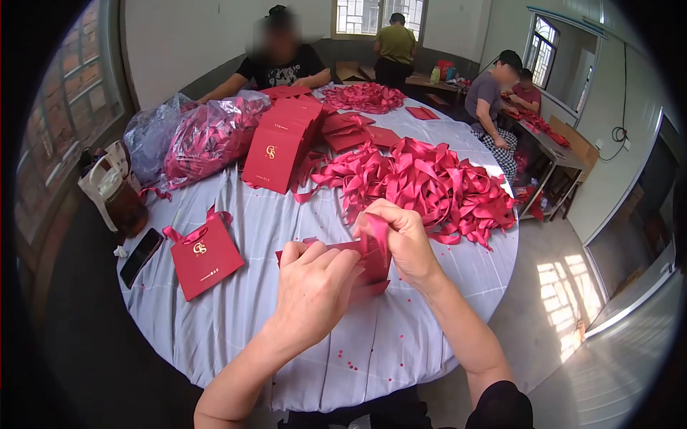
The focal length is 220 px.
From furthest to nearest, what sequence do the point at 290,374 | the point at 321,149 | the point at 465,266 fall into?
the point at 321,149
the point at 465,266
the point at 290,374

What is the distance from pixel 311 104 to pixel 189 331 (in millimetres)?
611

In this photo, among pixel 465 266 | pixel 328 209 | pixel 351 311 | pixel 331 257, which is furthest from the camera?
pixel 328 209

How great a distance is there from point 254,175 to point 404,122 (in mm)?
599

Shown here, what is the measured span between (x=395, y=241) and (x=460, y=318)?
14.0 centimetres

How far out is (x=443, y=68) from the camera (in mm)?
2484

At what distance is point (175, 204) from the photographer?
0.451 m

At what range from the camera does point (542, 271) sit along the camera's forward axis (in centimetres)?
127.2

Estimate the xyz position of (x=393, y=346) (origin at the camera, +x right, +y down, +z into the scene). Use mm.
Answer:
(61, 197, 291)

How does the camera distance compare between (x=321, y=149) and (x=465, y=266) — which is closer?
(x=465, y=266)

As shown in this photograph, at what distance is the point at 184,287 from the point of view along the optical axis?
0.984 ft

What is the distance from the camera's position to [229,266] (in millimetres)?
346

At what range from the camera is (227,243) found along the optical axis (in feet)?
1.225

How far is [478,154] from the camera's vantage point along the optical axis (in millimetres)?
691

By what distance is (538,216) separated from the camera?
4.612ft

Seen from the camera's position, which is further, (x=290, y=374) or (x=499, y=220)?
(x=499, y=220)

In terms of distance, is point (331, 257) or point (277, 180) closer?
point (331, 257)

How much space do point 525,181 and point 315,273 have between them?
273.2cm

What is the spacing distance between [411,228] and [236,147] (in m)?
0.520

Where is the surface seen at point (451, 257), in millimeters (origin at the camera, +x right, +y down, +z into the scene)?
(197, 79, 403)

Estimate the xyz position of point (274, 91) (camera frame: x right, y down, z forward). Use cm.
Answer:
(-28.6, -45.9, 67.4)

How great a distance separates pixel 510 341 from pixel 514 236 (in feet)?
3.432

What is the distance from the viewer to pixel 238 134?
510 mm
